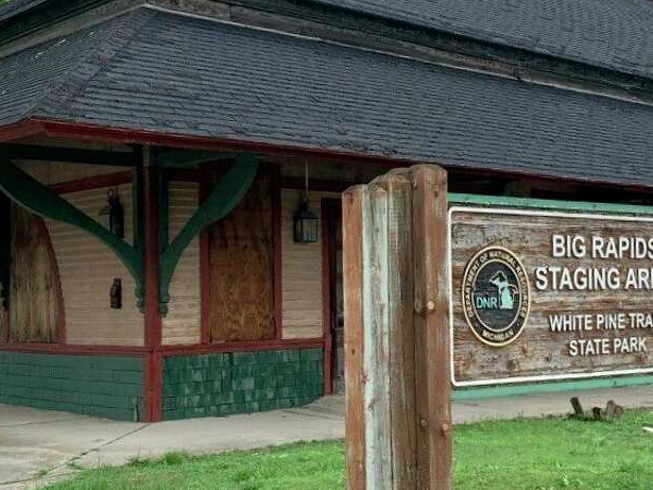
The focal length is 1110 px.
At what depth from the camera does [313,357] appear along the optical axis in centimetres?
1339

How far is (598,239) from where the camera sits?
614 centimetres

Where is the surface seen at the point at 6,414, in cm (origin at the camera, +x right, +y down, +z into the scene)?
(-375, 198, 1310)

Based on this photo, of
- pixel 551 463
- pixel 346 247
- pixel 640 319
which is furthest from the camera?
pixel 551 463

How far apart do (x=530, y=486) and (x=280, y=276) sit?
6.82m

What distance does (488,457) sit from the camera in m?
8.13

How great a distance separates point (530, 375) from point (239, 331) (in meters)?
7.29

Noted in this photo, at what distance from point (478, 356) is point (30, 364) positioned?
9500mm

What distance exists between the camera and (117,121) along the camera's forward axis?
9.70m

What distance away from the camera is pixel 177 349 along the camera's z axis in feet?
39.5

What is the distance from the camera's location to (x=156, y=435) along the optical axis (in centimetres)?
1086

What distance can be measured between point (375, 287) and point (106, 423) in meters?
7.46

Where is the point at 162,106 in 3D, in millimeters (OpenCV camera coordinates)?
(-1559, -1316, 10551)

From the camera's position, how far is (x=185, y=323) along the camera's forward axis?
12.2m

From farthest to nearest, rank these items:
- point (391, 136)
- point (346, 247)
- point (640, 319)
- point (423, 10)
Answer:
point (423, 10), point (391, 136), point (640, 319), point (346, 247)

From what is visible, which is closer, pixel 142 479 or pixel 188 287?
pixel 142 479

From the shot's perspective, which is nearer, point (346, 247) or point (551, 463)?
point (346, 247)

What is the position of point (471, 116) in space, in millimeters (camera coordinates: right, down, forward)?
(1867, -1651, 14293)

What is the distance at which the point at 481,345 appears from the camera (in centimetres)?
547

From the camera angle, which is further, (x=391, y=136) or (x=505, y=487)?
(x=391, y=136)

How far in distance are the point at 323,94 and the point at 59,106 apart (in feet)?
12.9

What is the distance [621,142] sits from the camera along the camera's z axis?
16152 millimetres

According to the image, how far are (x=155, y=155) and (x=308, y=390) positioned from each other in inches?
136
